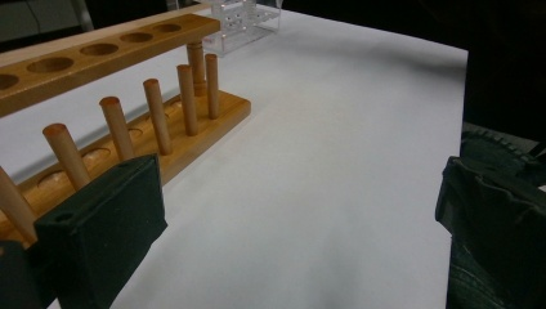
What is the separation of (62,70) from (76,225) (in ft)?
0.514

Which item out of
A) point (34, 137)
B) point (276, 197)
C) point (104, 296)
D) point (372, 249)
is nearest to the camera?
point (104, 296)

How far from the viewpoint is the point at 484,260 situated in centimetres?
7.1

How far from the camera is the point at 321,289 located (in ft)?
0.515

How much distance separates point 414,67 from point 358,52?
0.088 metres

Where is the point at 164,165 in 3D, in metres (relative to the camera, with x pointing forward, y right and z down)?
(0.204, -0.079, 0.008)

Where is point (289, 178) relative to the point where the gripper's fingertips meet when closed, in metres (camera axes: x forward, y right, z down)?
(0.110, 0.003, 0.011)

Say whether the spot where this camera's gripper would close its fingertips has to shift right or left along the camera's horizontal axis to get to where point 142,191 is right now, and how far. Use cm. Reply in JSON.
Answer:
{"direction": "left", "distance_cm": 4.5}

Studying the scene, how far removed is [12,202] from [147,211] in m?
0.099

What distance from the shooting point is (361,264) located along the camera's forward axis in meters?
0.170

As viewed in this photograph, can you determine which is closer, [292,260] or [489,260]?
[489,260]

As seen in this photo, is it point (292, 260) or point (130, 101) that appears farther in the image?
point (130, 101)

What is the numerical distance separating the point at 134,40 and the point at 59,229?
0.193 meters

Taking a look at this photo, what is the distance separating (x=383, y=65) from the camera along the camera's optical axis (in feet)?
1.361

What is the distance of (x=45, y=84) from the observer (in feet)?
0.471

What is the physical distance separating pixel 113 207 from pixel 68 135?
0.326 feet

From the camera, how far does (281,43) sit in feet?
1.510

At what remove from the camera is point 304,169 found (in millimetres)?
232

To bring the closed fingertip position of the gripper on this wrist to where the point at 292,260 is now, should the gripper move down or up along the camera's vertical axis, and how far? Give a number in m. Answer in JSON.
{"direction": "down", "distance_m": 0.057}

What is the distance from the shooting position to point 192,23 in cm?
23.3

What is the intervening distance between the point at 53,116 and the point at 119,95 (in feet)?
0.205

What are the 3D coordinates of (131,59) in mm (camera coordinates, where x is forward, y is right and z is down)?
(183, -93, -63)

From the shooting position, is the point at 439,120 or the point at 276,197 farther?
the point at 439,120

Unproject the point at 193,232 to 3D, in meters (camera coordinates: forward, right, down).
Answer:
(0.180, -0.051, 0.050)

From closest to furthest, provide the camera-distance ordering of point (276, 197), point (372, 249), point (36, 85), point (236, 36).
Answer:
1. point (36, 85)
2. point (372, 249)
3. point (276, 197)
4. point (236, 36)

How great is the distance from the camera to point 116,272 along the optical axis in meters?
0.066

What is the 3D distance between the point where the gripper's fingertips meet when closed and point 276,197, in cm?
9.7
